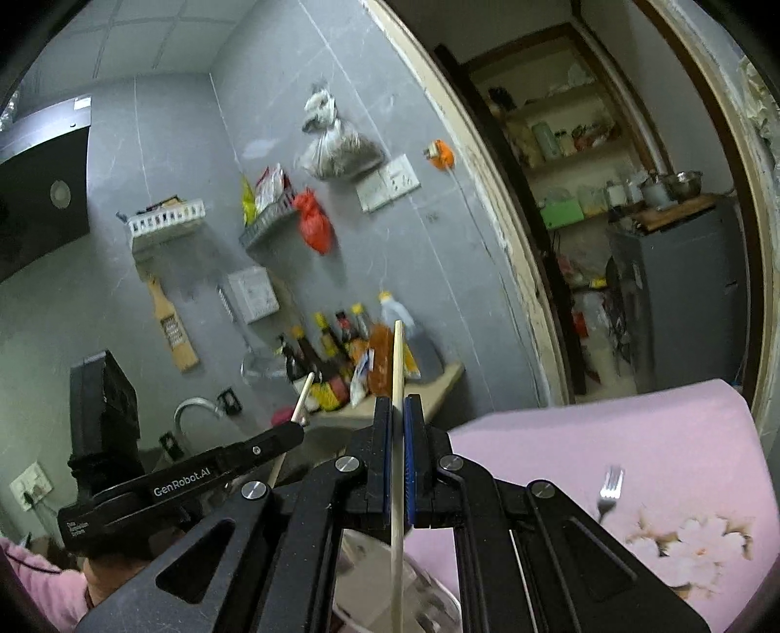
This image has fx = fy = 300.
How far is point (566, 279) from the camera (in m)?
1.594
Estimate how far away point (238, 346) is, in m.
0.857
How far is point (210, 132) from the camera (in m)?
0.841
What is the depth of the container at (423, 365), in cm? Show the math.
True size ≈ 24.7 cm
Edges: (390, 293), (429, 382)
Size in pixels = √((429 − 390)² + (382 − 293)²) = 97 px
Depth = focal length × true size ÷ size in pixels = 300 × 24.7 ÷ 97 = 76.4 cm
